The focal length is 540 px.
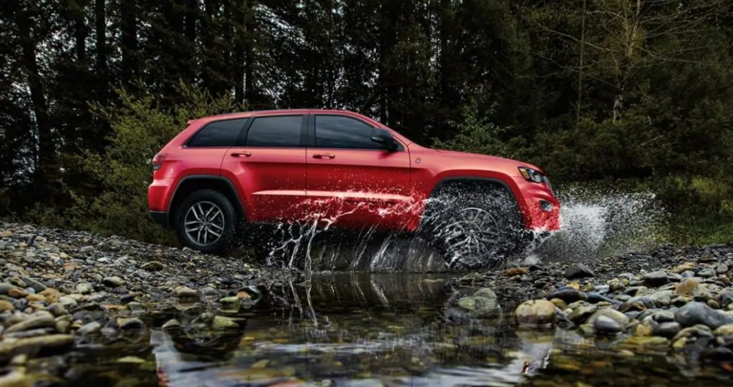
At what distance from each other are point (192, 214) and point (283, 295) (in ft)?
8.51

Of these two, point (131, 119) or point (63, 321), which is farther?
point (131, 119)

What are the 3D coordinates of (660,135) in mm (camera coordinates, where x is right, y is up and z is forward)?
(5182, 1023, 9469)

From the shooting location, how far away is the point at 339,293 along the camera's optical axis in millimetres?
4461

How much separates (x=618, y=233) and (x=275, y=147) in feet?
18.0

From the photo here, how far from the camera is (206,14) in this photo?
51.8 feet

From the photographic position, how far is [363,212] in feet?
19.6

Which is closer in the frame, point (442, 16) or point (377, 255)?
point (377, 255)

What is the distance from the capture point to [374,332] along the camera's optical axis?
2893 millimetres

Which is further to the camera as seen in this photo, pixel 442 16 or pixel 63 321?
pixel 442 16

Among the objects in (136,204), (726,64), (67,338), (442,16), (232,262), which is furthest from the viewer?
(442,16)

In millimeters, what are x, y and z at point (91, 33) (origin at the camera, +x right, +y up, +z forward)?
(-8259, 4811, 16109)

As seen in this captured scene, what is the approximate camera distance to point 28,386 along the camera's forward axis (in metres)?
1.80

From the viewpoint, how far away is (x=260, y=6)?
1653 centimetres

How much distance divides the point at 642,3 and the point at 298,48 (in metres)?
9.44

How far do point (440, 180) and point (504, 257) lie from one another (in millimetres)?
1103

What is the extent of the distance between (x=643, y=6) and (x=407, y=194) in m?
8.78

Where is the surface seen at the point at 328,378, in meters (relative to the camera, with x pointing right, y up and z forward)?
(-0.15, -0.70, 2.04)

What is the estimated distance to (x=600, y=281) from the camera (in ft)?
14.8

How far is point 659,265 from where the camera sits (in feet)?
17.7

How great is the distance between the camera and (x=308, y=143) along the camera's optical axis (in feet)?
20.5

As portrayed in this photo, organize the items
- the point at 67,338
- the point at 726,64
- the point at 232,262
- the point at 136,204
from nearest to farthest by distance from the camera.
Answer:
the point at 67,338 < the point at 232,262 < the point at 136,204 < the point at 726,64

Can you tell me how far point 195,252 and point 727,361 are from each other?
5.15m
